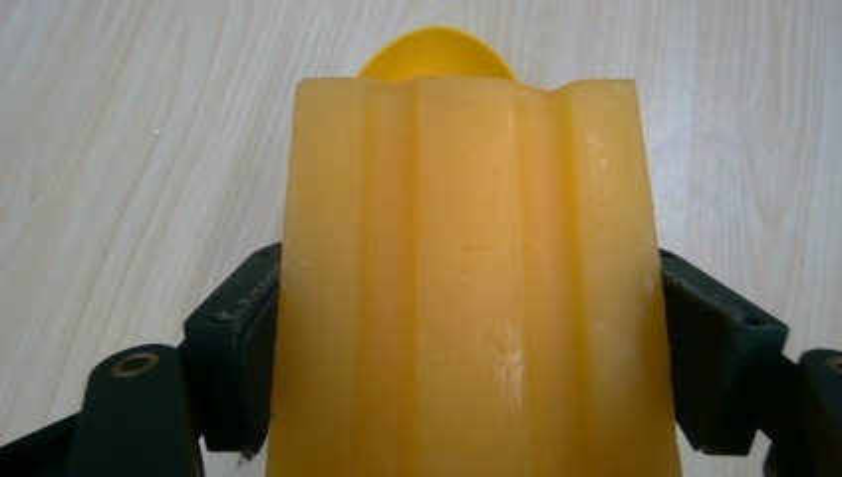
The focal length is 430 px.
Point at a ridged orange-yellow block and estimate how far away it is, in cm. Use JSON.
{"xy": [475, 354], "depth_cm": 7.2}
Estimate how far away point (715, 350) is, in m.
0.067
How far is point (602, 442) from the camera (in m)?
0.070
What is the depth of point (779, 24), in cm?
21.5
